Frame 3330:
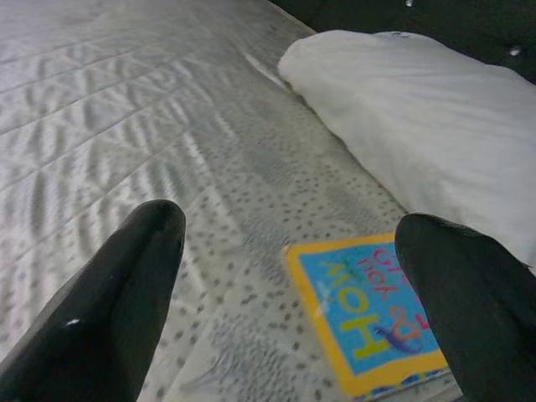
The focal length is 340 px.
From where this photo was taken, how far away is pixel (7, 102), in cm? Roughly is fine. 53cm.
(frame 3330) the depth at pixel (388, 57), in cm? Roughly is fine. Somewhere near 56cm.
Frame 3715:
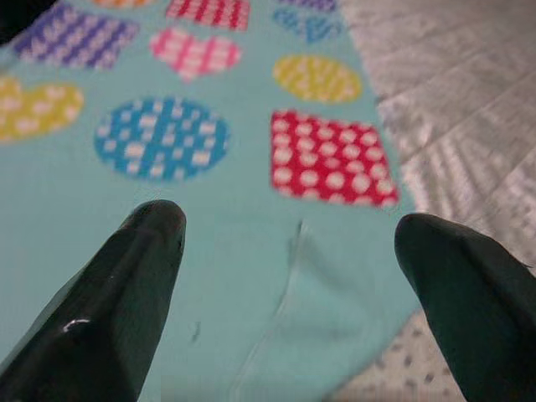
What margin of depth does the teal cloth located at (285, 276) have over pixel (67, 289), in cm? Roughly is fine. Around 20cm deeper.
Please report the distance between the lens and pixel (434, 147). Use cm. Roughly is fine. About 44cm from the camera.
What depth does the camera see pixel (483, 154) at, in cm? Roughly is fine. Looks like 45cm.
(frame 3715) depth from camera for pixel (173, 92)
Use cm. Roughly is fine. 40cm.
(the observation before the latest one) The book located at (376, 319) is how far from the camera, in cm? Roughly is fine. Roughly 34cm from the viewpoint.
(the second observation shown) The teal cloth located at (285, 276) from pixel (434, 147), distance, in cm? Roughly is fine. About 30cm, straight-line.
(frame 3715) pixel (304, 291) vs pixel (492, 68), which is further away The farther one is pixel (492, 68).
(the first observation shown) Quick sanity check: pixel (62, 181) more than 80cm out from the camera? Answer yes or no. no
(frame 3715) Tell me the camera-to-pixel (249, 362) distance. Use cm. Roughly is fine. It's roughly 22cm from the lens.
